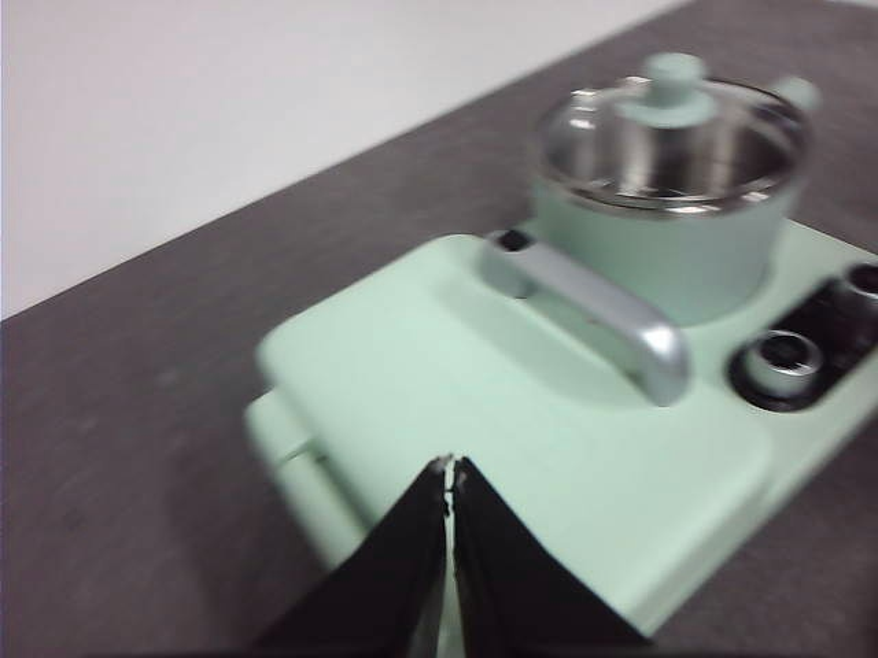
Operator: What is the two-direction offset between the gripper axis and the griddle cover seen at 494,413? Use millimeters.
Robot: The gripper should go 22 millimeters right and 77 millimeters down.
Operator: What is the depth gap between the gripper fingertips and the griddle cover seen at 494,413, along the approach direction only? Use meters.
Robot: 0.171 meters.
